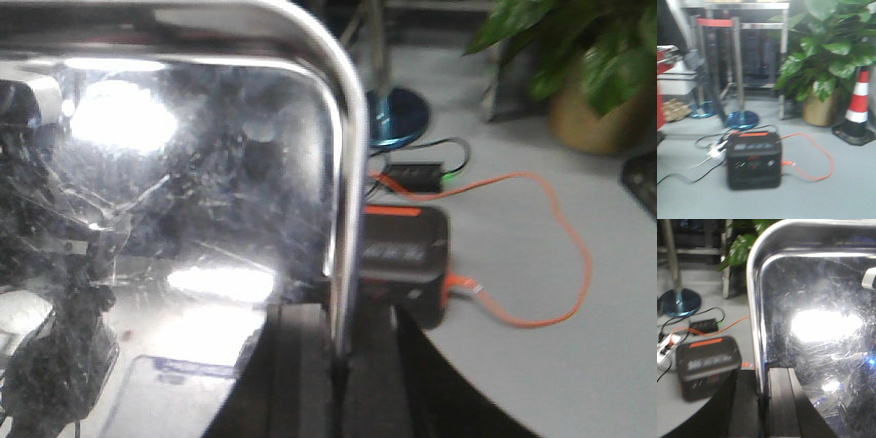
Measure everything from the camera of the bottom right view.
distance the silver tray @ <823, 333> to the white power strip @ <663, 351> = 126 cm
the white power strip @ <663, 351>/the spot at <802, 369> closer to camera = The spot at <802, 369>
the silver tray @ <823, 333> camera distance = 15 cm
the spot at <664, 326> camera range = 141 cm
closer: the spot at <770, 341> or the spot at <696, 416> = The spot at <696, 416>
closer: the spot at <796, 270> or the spot at <692, 320> = The spot at <796, 270>
line length the spot at <770, 341> to the spot at <692, 320> = 142 cm
the spot at <799, 398> observed depth = 9 cm
